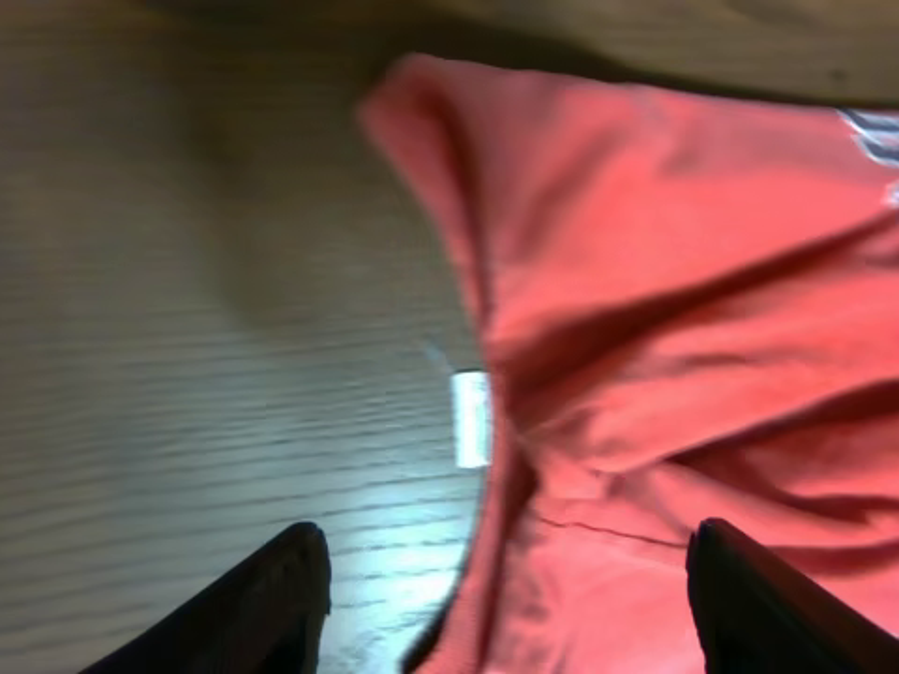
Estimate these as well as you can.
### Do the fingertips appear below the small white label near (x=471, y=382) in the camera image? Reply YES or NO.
YES.

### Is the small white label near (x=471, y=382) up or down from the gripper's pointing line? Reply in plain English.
For pointing at the small white label near (x=471, y=382), the required vertical shift in gripper coordinates is down.

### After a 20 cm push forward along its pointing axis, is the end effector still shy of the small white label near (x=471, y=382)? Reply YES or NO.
NO

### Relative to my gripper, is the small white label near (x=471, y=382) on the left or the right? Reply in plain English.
To reach the small white label near (x=471, y=382), the hand has to go left.

